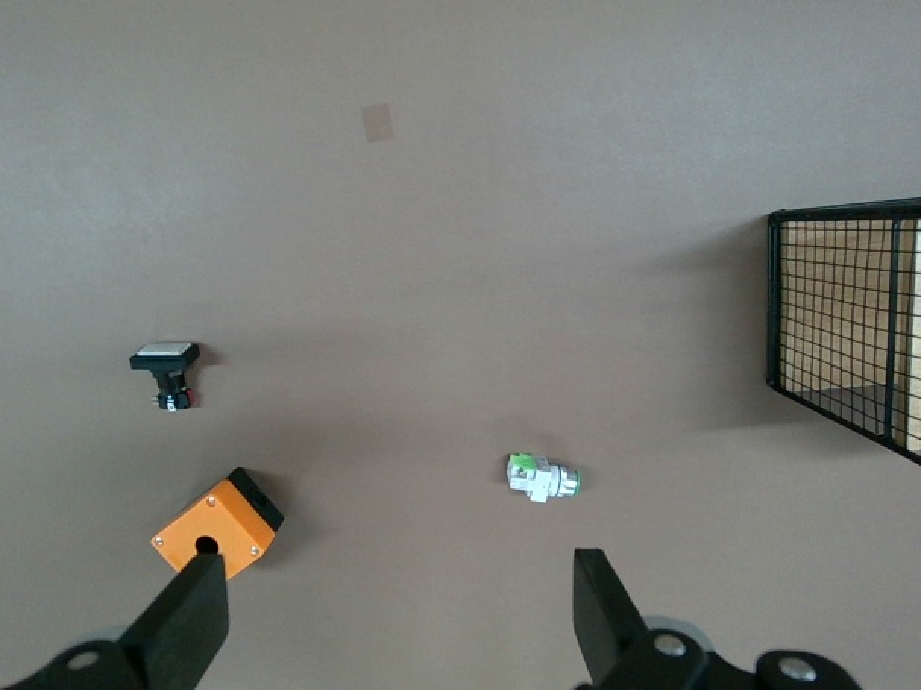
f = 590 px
Prompt: How far do I shift left or right to line up with the orange block? Tell me briefly.
Response: Should be 17 cm left.

Prompt: Would the gripper still be short of the orange block after advancing 50 cm in the direction it points?
Response: no

